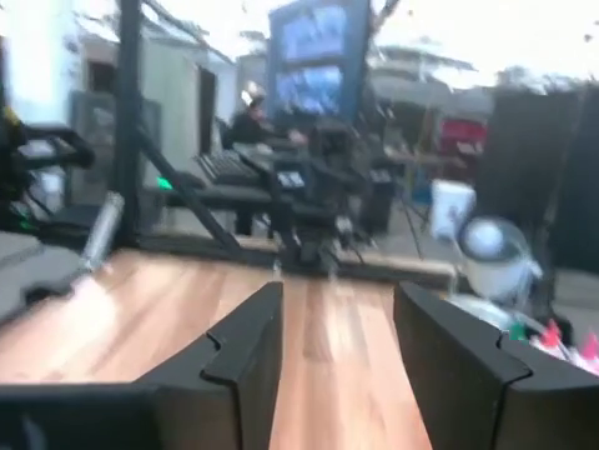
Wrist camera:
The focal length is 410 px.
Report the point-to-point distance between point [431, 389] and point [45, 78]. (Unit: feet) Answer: Approx. 14.4 feet
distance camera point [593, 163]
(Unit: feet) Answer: Approx. 11.2 feet
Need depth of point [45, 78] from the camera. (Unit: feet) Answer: Approx. 11.8 feet
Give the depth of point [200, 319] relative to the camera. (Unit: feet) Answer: Approx. 1.9 feet
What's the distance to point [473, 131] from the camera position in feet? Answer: Approx. 15.4 feet
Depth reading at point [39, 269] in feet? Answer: Approx. 2.1 feet
